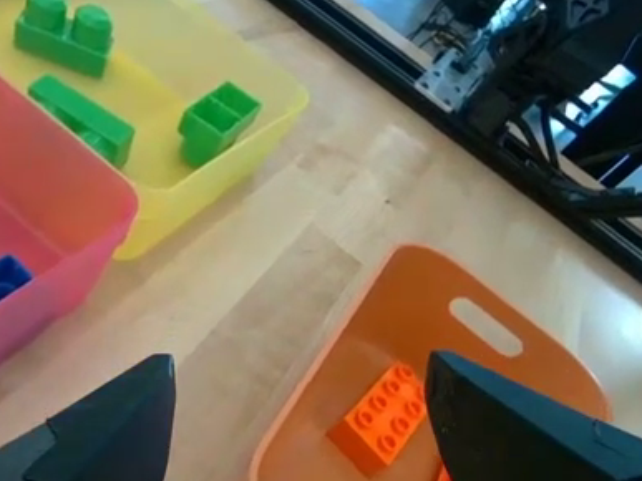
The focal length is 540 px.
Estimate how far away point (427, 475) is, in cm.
29.8
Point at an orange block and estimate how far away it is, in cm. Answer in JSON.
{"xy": [374, 430], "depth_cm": 27.7}
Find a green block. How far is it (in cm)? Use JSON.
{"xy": [102, 130], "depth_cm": 31.2}
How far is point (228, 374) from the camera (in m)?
0.289
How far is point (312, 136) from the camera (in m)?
0.469
